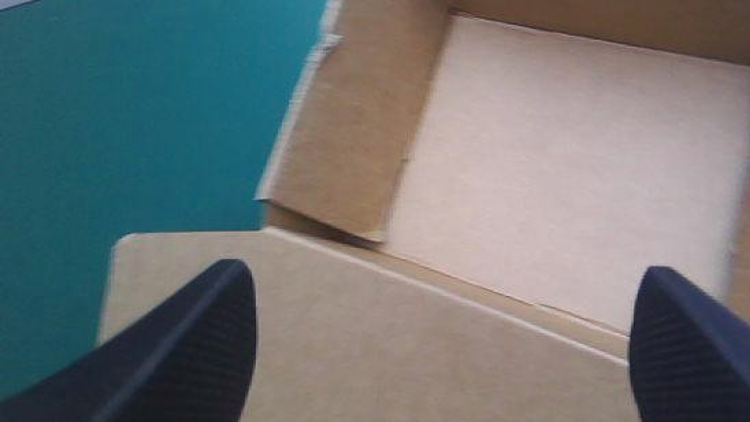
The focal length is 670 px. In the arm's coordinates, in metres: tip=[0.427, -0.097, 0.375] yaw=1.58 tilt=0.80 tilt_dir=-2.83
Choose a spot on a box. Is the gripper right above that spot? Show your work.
Box: pixel (530, 119)
Spot straight below the gripper: (568, 376)
Error right in the image ≈ -0.025 m
Error up in the image ≈ 0.161 m
Image right, in the arm's axes = (cos(yaw), sin(yaw)) = (cos(1.58), sin(1.58)) = (-0.009, 1.000)
Image up, in the arm's axes = (-sin(yaw), cos(yaw)) = (-1.000, -0.009)
Move = error right · image right + error up · image up = -0.025 · (-0.009, 1.000) + 0.161 · (-1.000, -0.009) = (-0.161, -0.026) m
New position = tip + move = (0.427, -0.097) + (-0.161, -0.026) = (0.266, -0.123) m
Length of the move = √((-0.161)² + (-0.026)²) = 0.163 m
Lined up (within 0.02 m)? 0.163 ≥ 0.02, so no
